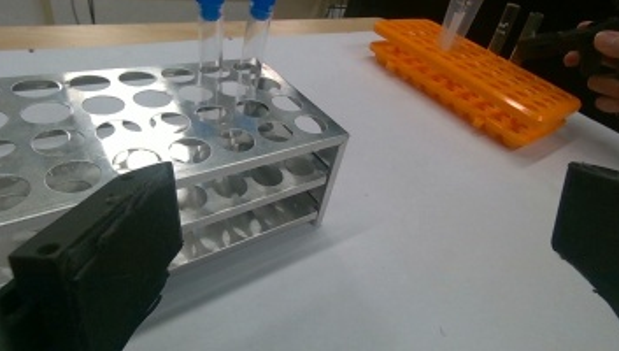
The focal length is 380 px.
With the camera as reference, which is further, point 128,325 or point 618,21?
point 618,21

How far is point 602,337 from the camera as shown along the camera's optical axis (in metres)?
0.24

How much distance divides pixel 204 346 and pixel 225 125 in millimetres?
108

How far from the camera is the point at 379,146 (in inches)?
13.87

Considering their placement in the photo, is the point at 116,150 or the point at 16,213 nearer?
the point at 16,213

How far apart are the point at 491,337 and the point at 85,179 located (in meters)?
0.23

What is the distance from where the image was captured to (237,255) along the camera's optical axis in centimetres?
22.8

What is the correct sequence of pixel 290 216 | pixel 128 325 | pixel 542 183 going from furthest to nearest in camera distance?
pixel 542 183, pixel 290 216, pixel 128 325

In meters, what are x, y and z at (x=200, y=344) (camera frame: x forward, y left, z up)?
(0.185, 0.052, -0.081)

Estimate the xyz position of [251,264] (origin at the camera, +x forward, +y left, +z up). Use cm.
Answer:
(22.6, 3.4, -5.2)

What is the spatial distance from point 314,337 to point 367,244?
0.08 metres

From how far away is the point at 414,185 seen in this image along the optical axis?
318 mm

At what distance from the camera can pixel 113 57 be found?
0.38 metres

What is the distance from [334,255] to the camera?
0.799ft

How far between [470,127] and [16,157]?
1.323 ft

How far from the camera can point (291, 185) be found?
8.66 inches

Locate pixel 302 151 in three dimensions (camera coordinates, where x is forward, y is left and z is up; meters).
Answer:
(0.200, 0.003, 0.012)

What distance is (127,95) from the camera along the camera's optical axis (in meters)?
0.20

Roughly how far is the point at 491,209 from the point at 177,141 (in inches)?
10.15

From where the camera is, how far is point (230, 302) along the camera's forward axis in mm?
204

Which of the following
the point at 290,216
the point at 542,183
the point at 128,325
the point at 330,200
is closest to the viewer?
the point at 128,325

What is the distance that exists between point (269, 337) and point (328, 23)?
0.57 metres

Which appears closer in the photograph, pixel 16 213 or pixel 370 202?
pixel 16 213
